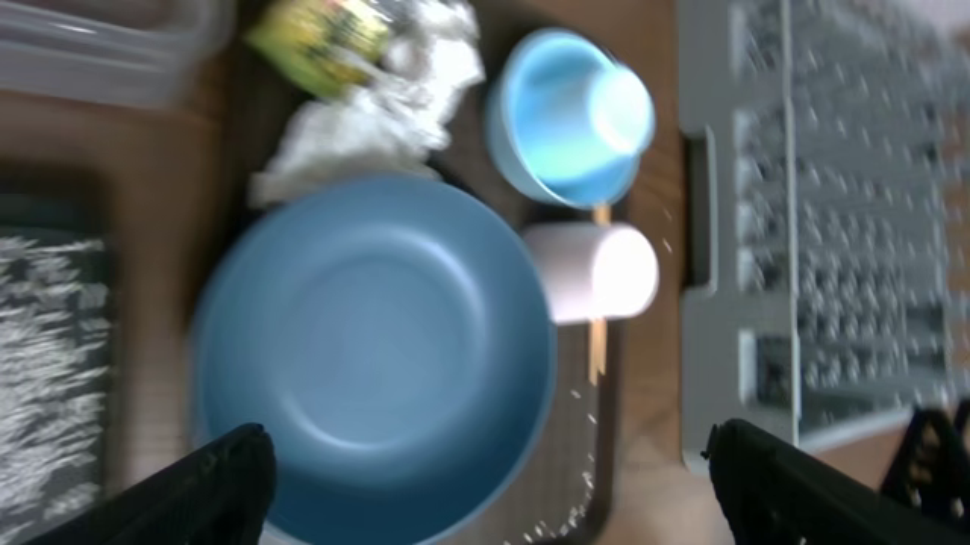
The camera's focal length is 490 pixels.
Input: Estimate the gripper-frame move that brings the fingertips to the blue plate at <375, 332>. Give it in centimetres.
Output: It's 6.9 centimetres to the left, 9.4 centimetres down and 18.6 centimetres forward.
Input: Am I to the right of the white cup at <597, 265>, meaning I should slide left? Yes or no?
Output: no
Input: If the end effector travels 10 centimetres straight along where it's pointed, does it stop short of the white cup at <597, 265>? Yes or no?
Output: yes
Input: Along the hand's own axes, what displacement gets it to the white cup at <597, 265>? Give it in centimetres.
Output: The hand-frame displacement from the fingertips to the white cup at <597, 265> is 6.7 centimetres to the right, 5.5 centimetres down and 20.0 centimetres forward.
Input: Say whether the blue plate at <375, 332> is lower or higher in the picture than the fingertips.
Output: The blue plate at <375, 332> is higher in the picture.
